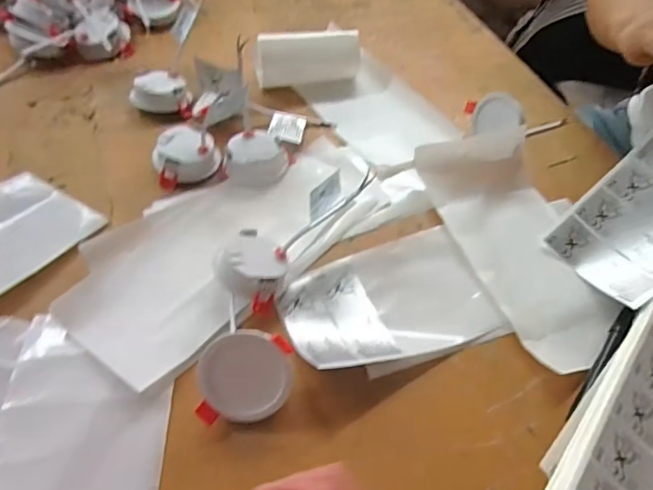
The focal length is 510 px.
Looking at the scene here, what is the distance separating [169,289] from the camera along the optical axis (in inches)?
19.67

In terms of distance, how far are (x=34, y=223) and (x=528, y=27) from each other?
113.9 centimetres

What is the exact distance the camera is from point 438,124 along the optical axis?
61.5cm

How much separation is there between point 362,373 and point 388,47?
527 millimetres

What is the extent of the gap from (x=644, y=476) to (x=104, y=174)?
591 mm

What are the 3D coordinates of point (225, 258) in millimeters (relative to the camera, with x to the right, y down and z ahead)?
(-89, 12, 460)

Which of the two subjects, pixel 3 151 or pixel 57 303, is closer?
pixel 57 303

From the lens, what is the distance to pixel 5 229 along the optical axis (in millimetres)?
535

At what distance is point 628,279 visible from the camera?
463mm

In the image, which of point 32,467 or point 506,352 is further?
point 506,352

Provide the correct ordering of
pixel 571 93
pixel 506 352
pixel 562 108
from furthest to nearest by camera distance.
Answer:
pixel 571 93
pixel 562 108
pixel 506 352

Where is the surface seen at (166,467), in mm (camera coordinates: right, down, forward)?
(-119, 167, 392)

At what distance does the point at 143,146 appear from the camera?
0.626 meters

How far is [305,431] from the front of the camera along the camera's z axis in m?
0.405

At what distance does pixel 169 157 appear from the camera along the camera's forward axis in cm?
56.4

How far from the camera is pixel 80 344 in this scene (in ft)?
1.472

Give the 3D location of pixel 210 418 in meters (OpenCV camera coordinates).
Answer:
(-0.089, 0.135, 0.404)

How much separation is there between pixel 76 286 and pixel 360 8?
0.623 metres

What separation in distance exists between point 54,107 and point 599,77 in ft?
3.518

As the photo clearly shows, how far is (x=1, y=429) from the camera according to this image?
41.4cm

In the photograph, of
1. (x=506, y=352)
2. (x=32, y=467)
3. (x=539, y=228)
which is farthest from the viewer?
(x=539, y=228)

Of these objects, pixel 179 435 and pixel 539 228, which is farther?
pixel 539 228

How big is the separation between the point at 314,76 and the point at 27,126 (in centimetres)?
34.8
